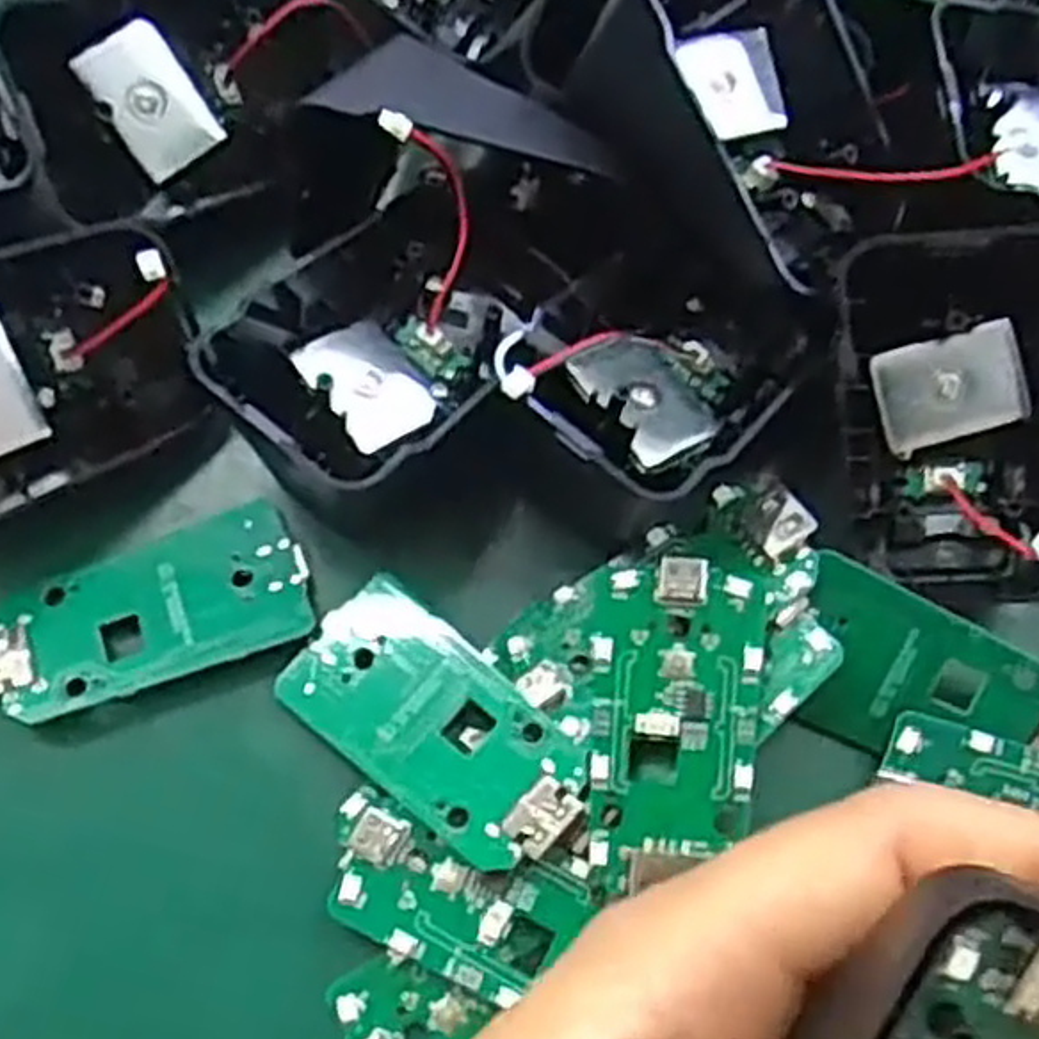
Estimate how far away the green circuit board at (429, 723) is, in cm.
23.4
